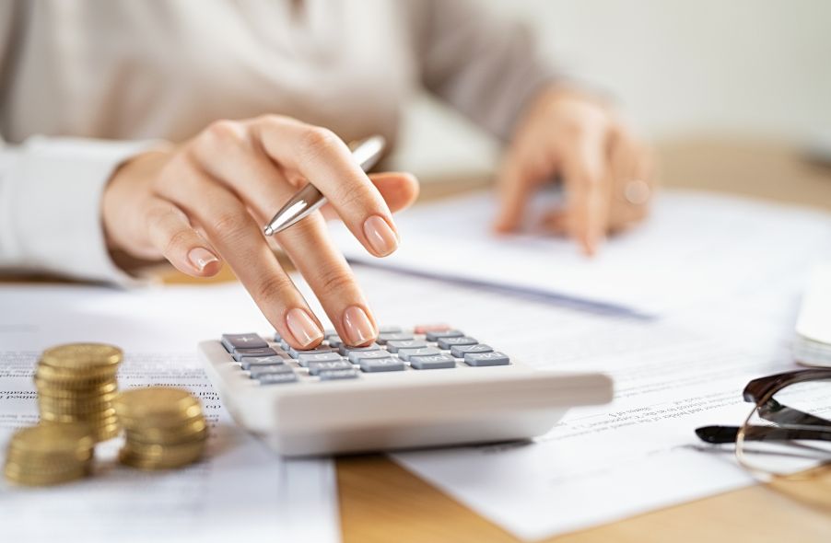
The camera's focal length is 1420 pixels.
Q: The coin at pixel [83, 356] and the silver pen at pixel [314, 196]: which of them is farther from the lens?
A: the silver pen
Q: The spot at pixel [82, 247] and the gold coin at pixel [157, 405]: which of them is farther from the lens?
A: the spot at pixel [82, 247]
Q: Please report the distance between the lens and the calculator at pixel [390, 391]. I need it in centimeters.
A: 42.1 cm
Q: Give me the depth of the spot at pixel [517, 293]. I need it in centimeters.
A: 67.2 cm
